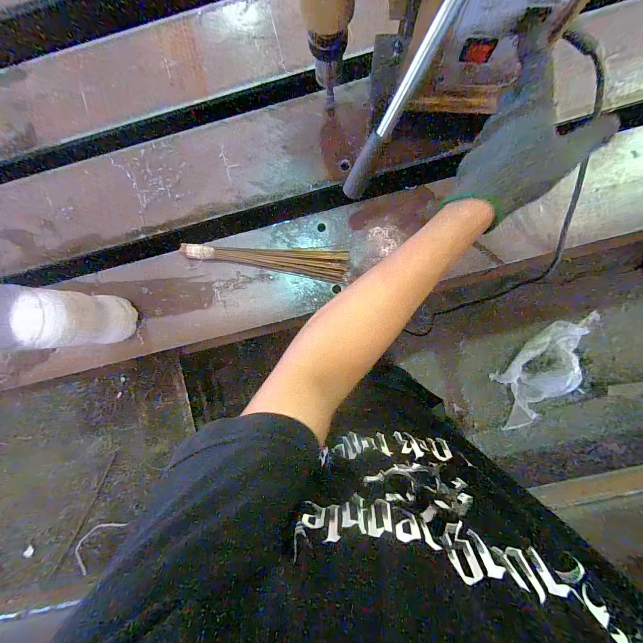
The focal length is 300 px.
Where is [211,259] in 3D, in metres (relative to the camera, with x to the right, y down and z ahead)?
(-0.171, -0.096, 0.462)

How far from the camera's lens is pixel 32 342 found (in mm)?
312

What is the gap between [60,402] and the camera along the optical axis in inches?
12.54

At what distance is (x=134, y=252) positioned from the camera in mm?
469

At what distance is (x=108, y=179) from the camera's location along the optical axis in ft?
1.550

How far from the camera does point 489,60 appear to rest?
320 mm

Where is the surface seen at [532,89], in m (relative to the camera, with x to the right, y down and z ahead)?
(0.227, -0.250, 0.321)

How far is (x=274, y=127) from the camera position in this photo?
0.470 meters

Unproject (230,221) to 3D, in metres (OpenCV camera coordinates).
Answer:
(-0.144, -0.157, 0.470)

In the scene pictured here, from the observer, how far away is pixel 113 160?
1.524 ft

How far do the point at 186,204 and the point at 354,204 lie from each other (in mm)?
268

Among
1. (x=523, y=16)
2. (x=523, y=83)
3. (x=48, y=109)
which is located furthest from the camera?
(x=48, y=109)

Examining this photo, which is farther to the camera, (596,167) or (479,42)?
(596,167)

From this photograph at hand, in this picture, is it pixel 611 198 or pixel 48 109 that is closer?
pixel 611 198

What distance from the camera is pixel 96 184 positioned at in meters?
0.473

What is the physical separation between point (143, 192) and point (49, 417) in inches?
13.73

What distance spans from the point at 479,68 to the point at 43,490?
0.612 m

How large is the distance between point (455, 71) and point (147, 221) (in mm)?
469

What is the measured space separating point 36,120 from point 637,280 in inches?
34.68

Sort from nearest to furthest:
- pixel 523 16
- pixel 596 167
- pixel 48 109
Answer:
1. pixel 523 16
2. pixel 596 167
3. pixel 48 109

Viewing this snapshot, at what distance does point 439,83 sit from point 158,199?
424mm

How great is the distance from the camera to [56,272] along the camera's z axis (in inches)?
17.34

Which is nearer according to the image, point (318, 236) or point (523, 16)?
point (523, 16)
